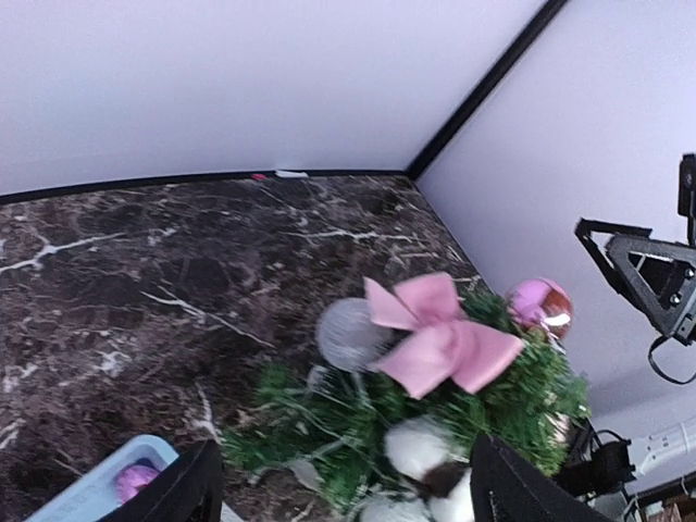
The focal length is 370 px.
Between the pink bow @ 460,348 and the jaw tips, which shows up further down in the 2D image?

The jaw tips.

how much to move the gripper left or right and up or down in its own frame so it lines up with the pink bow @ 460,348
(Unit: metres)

Right 0.066 m, down 0.039 m.

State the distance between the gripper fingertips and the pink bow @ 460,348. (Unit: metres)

0.128 m.

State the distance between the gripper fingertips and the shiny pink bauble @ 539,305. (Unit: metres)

0.165 m.

